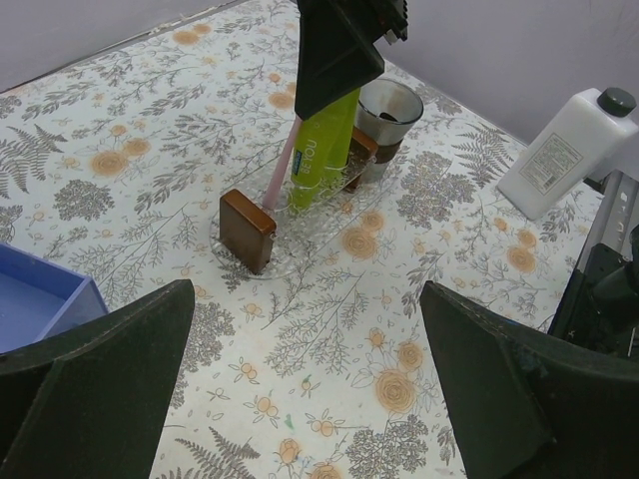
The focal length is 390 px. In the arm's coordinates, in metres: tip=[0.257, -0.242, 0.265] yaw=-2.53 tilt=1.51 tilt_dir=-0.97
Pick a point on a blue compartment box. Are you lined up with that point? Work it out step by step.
Blue compartment box: at (47, 299)
Where the gripper would land if lowered straight down: (256, 424)
Offset right in the image ≈ -0.203 m
Offset up in the image ≈ 0.095 m
Image right, in the arm's axes = (cos(yaw), sin(yaw)) = (cos(-2.53), sin(-2.53)) = (-0.819, -0.574)
Image up, in the arm's axes = (-sin(yaw), cos(yaw)) = (0.574, -0.819)
Move = offset right × image right + offset up × image up = -0.203 × (-0.819, -0.574) + 0.095 × (0.574, -0.819) = (0.221, 0.039) m
Goal = tip + move = (0.257, -0.242) + (0.221, 0.039) = (0.478, -0.203) m
Distance to move = √(0.221² + 0.039²) = 0.224 m
Lined up (within 0.02 m)? 0.224 ≥ 0.02, so no
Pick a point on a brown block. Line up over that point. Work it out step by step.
Brown block: at (247, 229)
Where the gripper would land if lowered straight down: (256, 424)
Offset right in the image ≈ -0.028 m
Offset up in the image ≈ 0.155 m
Image right, in the arm's axes = (cos(yaw), sin(yaw)) = (cos(-2.53), sin(-2.53)) = (-0.819, -0.574)
Image up, in the arm's axes = (-sin(yaw), cos(yaw)) = (0.574, -0.819)
Move = offset right × image right + offset up × image up = -0.028 × (-0.819, -0.574) + 0.155 × (0.574, -0.819) = (0.112, -0.111) m
Goal = tip + move = (0.257, -0.242) + (0.112, -0.111) = (0.369, -0.353) m
Distance to move = √(0.112² + (-0.111)²) = 0.158 m
Lined up before the move (within 0.02 m)? 0.158 ≥ 0.02, so no
